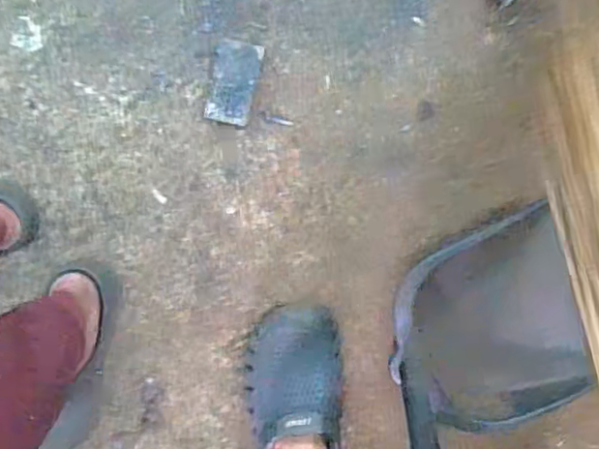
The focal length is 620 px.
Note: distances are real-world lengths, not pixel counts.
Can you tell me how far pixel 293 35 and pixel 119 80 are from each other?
0.231 meters

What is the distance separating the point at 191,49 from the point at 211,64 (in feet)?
0.110

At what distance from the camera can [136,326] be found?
2.769 feet

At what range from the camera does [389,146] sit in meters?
0.817

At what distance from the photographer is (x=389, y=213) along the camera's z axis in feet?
2.750

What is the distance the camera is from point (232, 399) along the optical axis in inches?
33.99

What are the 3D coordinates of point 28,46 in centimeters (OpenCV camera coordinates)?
(-34.5, -22.6, 79.7)

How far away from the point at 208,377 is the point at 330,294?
0.204m

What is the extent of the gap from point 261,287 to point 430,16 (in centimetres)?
41.5

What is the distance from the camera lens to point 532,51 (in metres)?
0.823

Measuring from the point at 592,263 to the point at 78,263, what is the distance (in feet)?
2.035

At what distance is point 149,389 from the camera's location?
2.806 feet

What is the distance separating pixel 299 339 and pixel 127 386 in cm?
25.1

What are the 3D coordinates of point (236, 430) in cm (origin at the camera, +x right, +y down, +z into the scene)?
(-8.8, 28.6, 87.0)

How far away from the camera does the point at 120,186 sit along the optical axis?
2.675 feet

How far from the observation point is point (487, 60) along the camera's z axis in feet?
2.678

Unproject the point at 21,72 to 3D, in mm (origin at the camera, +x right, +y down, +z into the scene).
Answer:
(-357, -196, 803)

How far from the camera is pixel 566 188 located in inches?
19.90
